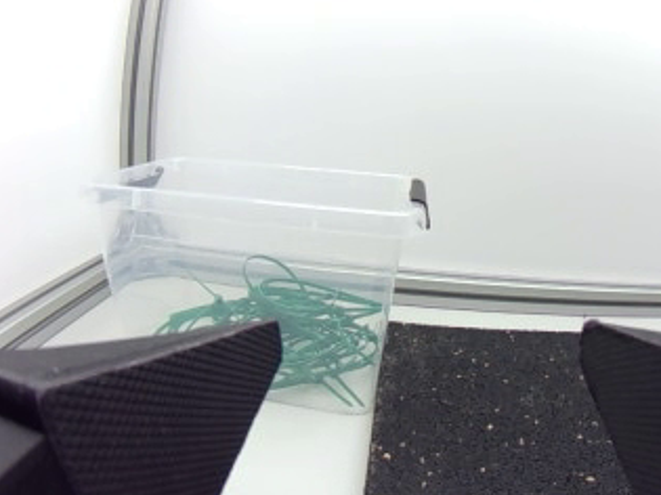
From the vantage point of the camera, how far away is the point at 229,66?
59.9cm

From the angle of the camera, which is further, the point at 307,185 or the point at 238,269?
the point at 307,185

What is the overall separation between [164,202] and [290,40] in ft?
1.115

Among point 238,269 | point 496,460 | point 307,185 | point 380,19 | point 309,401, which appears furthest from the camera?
point 380,19

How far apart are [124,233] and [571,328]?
0.505 metres

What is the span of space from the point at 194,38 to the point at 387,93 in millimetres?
281

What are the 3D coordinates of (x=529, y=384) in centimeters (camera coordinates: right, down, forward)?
(17.6, 13.0, 39.5)

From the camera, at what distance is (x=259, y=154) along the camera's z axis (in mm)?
628

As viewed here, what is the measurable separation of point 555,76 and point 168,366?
603 millimetres

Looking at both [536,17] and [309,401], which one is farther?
[536,17]

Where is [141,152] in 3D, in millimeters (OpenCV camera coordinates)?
(-268, -125, 619)

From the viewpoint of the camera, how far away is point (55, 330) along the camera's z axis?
45.9 cm

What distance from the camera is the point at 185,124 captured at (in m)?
0.634

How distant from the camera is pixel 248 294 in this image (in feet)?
1.175

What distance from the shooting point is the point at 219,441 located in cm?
8.3

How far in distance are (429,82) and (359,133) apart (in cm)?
10.9

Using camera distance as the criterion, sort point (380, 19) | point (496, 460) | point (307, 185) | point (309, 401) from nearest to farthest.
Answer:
point (496, 460) < point (309, 401) < point (307, 185) < point (380, 19)

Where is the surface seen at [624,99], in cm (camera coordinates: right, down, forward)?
(38.4, -19.5, 52.0)

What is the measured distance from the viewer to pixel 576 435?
31.9 centimetres

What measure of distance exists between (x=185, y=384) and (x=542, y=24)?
60.7cm

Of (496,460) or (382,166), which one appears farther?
(382,166)

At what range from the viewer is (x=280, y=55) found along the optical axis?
58.4 cm

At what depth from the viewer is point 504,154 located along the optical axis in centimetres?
57.3
